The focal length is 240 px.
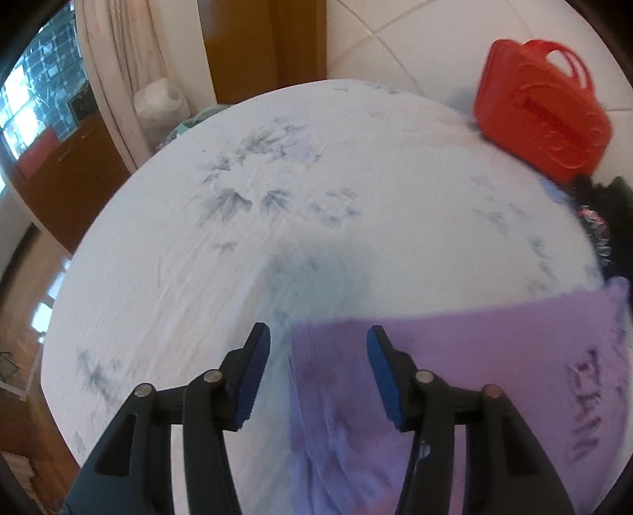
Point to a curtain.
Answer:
(115,60)

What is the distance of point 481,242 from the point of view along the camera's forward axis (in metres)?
0.209

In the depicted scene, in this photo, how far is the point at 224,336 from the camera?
167 mm

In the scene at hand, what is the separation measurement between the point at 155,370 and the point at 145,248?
0.126 m

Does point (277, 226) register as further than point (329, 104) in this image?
No

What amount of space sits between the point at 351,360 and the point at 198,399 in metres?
0.113

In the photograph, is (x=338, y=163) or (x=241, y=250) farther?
(x=338, y=163)

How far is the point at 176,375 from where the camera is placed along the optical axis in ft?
0.491

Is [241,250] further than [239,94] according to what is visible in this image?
No

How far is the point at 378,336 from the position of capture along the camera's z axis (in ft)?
0.352

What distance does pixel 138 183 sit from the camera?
27.0 centimetres

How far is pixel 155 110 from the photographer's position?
740mm

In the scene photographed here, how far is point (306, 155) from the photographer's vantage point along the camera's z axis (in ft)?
0.905

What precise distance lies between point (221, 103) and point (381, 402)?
0.973 m

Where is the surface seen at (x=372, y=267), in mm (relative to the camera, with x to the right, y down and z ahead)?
(47, 0, 195)

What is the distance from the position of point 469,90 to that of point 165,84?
1168 millimetres

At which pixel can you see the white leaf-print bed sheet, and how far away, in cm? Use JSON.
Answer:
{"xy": [276, 178], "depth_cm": 25.3}

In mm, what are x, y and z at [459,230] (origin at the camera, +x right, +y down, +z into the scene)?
(148, -38, 216)

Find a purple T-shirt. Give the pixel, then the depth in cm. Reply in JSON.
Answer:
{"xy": [494, 356], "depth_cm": 14.1}

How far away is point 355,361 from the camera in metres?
0.157
